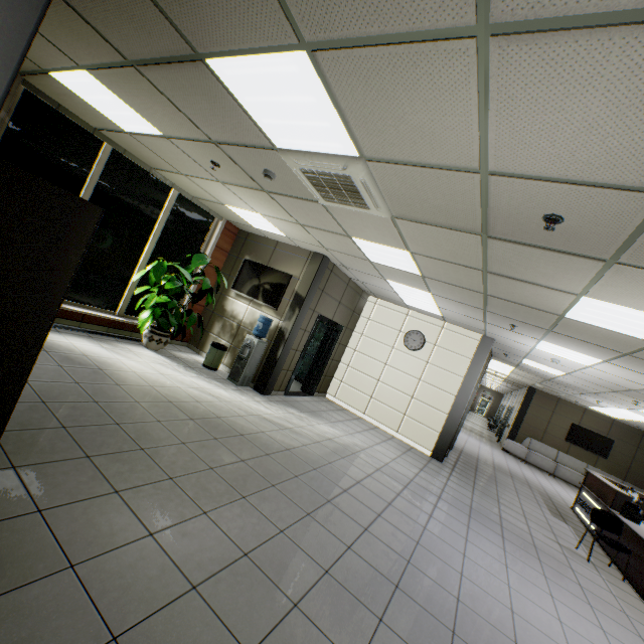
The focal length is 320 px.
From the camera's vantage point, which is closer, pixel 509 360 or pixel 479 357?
pixel 479 357

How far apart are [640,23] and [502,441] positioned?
19.0 metres

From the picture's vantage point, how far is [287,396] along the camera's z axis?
7621 mm

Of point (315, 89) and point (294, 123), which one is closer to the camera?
point (315, 89)

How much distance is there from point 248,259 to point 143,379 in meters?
3.83

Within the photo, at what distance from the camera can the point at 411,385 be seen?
8.56 meters

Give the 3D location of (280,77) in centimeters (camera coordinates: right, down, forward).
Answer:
(-29, -169, 223)

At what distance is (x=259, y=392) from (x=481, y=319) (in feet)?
15.9

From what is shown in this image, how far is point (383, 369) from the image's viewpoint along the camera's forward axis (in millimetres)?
8977

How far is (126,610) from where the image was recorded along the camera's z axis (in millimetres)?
1738

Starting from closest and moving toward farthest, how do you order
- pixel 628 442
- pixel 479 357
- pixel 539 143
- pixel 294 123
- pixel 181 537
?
pixel 539 143 < pixel 181 537 < pixel 294 123 < pixel 479 357 < pixel 628 442

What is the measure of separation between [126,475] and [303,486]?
6.35 ft

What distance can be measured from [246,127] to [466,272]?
3173 millimetres

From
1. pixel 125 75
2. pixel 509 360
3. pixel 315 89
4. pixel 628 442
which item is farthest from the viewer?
pixel 628 442

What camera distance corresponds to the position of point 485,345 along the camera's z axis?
7953 millimetres

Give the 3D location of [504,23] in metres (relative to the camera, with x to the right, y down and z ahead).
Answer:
(0.77, -1.26, 1.36)

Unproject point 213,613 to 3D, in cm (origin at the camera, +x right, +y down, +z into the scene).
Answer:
(-65, 174, 192)

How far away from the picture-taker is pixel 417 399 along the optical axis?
842cm

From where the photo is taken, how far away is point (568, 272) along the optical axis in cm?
314

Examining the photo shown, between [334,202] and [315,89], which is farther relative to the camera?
[334,202]

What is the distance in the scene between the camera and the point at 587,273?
301 cm

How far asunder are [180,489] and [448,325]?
7.37 metres

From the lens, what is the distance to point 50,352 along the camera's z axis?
4.44m
